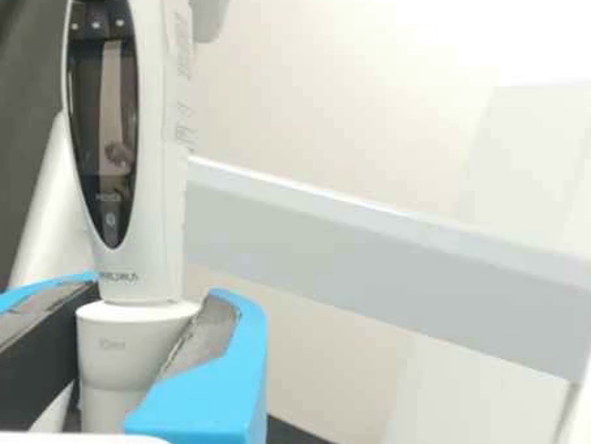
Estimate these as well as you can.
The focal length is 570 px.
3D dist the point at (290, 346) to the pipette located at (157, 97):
105.9 centimeters.
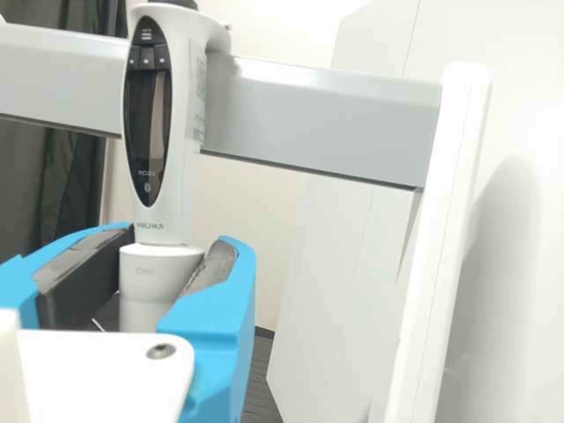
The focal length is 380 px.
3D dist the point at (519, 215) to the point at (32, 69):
26.9 centimeters.
